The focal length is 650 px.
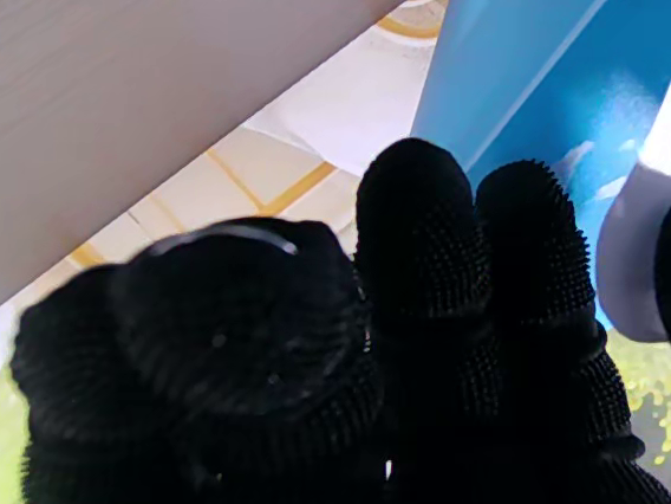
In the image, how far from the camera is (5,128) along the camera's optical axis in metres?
0.301

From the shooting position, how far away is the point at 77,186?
1.334 feet

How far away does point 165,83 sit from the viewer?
1.216 feet

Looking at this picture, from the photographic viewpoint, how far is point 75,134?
1.149ft

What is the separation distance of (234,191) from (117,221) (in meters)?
0.086

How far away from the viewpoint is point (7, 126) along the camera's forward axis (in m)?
0.301

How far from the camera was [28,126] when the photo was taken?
313 mm

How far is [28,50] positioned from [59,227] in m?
0.192

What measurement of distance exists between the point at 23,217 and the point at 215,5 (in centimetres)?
16.2

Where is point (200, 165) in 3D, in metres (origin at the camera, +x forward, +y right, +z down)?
(0.508, -0.099, -0.066)

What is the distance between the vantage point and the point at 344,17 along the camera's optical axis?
48.2 centimetres

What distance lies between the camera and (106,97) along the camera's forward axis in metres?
0.340

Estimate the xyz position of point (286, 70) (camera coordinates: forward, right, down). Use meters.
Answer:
(0.495, -0.034, -0.137)

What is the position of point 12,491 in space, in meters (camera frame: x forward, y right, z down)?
(0.451, -0.204, 0.153)

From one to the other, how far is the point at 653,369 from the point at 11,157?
419mm

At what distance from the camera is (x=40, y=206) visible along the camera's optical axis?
15.44 inches

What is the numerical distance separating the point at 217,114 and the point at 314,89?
0.089 m

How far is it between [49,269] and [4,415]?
0.100 m
